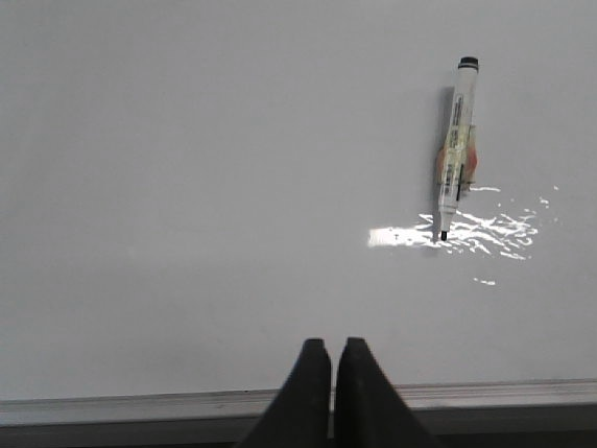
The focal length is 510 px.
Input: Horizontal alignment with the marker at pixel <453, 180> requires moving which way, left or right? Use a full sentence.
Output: Horizontally, the marker at pixel <453, 180> is offset from the gripper to the right.
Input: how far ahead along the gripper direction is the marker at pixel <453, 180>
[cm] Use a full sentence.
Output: Along the tool axis, the marker at pixel <453, 180> sits beyond the tool tip by 26.5 centimeters.
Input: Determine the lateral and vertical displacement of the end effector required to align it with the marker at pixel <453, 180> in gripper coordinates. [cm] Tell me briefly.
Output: You'd move 9.0 centimeters right and 2.6 centimeters down.
